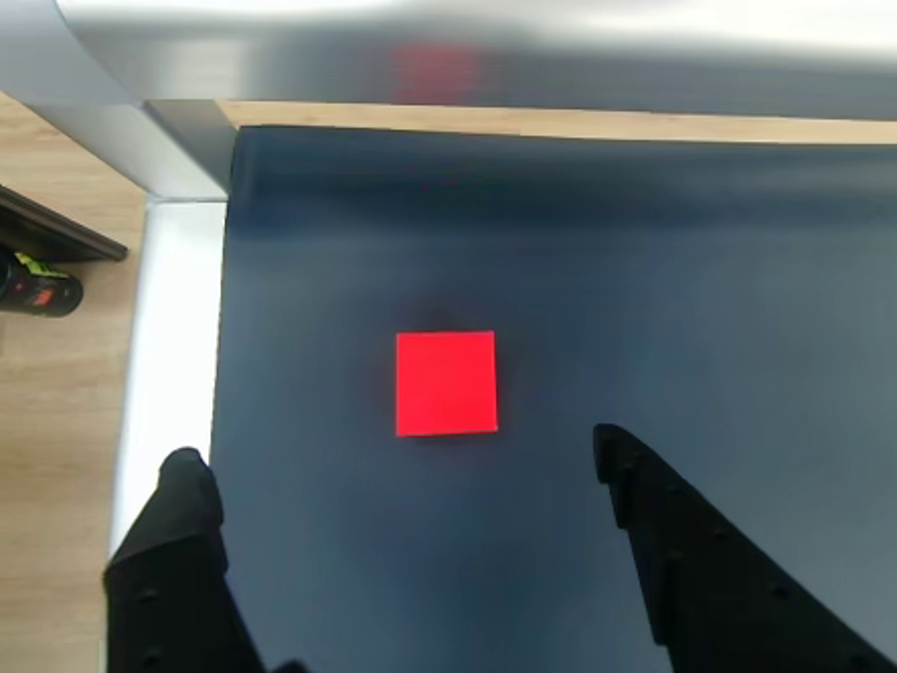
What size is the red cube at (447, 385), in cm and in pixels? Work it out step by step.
Physical size ≈ 2.9 cm
Edge pixels: (447, 333), (447, 432)
Size in the image = 432 − 333 = 99 px
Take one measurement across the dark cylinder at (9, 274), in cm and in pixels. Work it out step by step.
Physical size ≈ 8.9 cm
Edge pixels: (8, 310), (10, 249)
Size in the image = √((10 − 8)² + (310 − 249)²) = 61 px
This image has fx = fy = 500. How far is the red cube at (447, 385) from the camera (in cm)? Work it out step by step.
Depth = focal length × physical size / size in the image = 500 × 2.9 / 99 = 14.6 cm
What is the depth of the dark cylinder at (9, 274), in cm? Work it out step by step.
Depth = focal length × physical size / size in the image = 500 × 8.9 / 61 = 73.0 cm
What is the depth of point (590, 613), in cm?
17.0
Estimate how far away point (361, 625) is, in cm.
15.9
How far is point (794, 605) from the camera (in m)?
0.069
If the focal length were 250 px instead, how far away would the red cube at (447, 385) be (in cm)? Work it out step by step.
Depth = focal length × physical size / size in the image = 250 × 2.9 / 99 = 7.3 cm
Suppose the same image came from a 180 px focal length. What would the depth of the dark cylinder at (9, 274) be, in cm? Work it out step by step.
Depth = focal length × physical size / size in the image = 180 × 8.9 / 61 = 26.3 cm
